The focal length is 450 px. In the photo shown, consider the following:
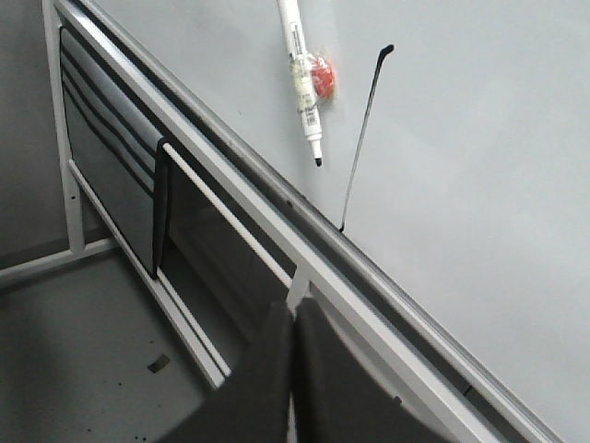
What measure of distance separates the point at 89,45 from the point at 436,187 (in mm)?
680

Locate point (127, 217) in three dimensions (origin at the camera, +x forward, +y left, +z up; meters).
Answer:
(0.828, 0.312, -0.010)

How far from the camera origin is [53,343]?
115.2cm

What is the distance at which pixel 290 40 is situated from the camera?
0.34 meters

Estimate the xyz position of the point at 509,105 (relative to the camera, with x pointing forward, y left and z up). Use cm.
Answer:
(25.6, -11.8, 6.0)

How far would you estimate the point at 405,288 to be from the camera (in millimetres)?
354

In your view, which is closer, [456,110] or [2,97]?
[456,110]

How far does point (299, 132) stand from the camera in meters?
0.40

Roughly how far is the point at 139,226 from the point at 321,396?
0.77 m

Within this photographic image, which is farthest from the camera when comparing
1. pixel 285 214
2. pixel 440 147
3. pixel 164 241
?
pixel 164 241

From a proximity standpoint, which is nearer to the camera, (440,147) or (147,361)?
(440,147)

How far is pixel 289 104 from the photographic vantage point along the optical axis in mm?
399

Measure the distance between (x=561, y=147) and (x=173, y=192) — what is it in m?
0.56

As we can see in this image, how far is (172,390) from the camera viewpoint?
3.652ft

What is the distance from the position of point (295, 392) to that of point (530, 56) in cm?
22.4

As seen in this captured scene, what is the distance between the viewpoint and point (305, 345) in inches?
3.53

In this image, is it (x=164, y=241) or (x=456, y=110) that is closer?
(x=456, y=110)

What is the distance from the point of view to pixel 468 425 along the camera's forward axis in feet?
1.12

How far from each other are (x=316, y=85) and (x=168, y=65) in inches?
10.93

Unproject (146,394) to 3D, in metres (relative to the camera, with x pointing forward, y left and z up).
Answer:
(1.096, 0.367, -0.439)

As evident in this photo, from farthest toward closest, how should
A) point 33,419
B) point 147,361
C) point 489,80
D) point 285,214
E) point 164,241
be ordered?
1. point 147,361
2. point 33,419
3. point 164,241
4. point 285,214
5. point 489,80

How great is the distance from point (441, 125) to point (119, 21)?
1.700ft

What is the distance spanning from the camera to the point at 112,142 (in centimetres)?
76.7
